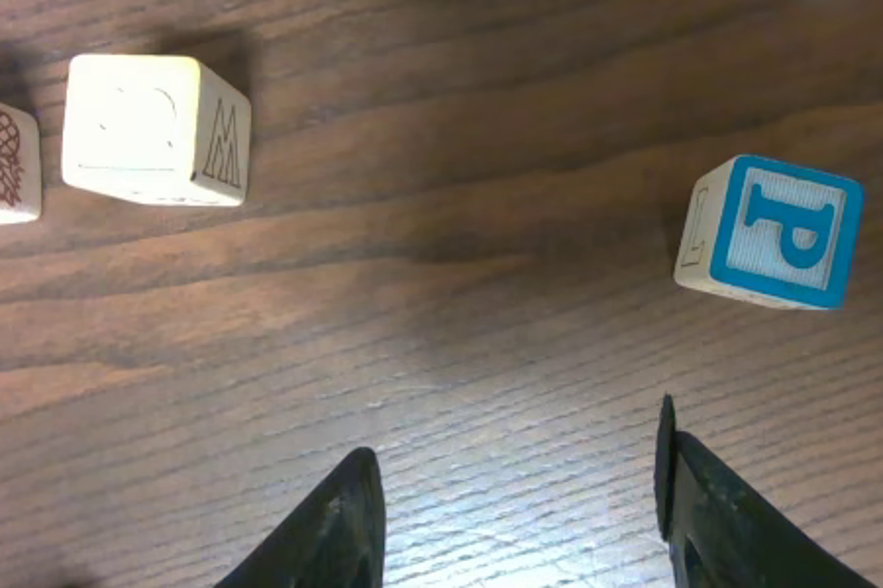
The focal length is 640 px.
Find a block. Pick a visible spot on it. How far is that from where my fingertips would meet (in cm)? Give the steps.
Where the fingertips would meet: pixel (506, 501), depth ≈ 9.5 cm
Block: pixel (774, 210), depth ≈ 13.9 cm
Forward = object depth - fingertip depth = 13.9 - 9.5 = 4.4 cm
Right of the fingertips ≈ 5.8 cm
Down from the fingertips ≈ -4.7 cm
Straight-line distance = √(forward² + right² + down²) = √(4.4² + 5.8² + (-4.7)²) = 8.7 cm
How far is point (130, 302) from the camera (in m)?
0.169
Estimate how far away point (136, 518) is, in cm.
16.6
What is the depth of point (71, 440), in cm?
16.7
